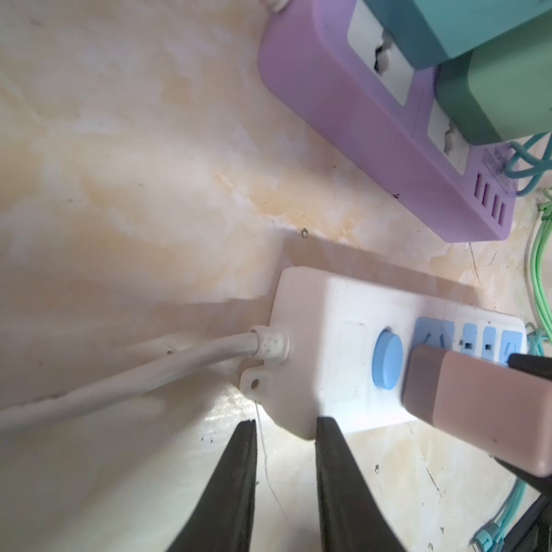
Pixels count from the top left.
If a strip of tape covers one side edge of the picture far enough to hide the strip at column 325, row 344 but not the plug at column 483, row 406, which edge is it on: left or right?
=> left
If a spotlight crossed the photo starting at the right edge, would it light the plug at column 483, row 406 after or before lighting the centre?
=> before
